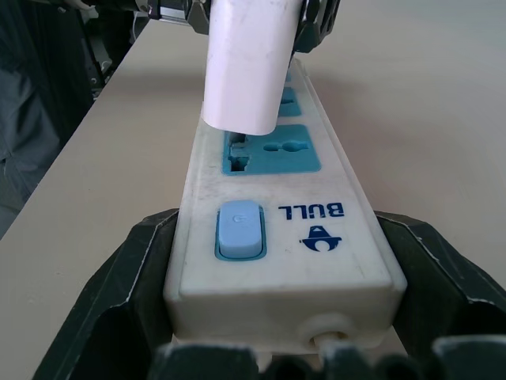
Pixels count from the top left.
Prompt: Quick check: width of the blue switch at column 239, row 233 (centimeters)?
Response: I'd say 1.0 cm.

Prompt: I'd like the distance from the camera to the blue switch at column 239, row 233. Report lengths in centimeters.
Response: Roughly 7.3 cm from the viewpoint.

